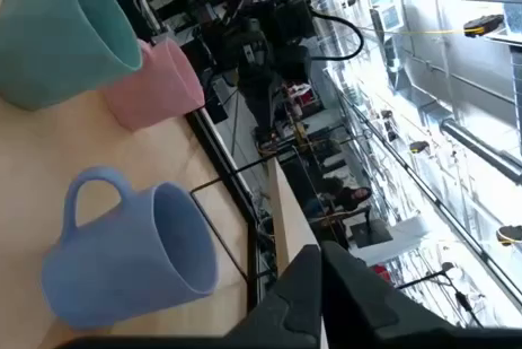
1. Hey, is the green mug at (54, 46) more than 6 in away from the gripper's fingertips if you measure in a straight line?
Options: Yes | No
Yes
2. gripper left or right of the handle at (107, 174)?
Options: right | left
right
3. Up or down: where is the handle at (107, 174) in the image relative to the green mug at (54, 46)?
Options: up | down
down
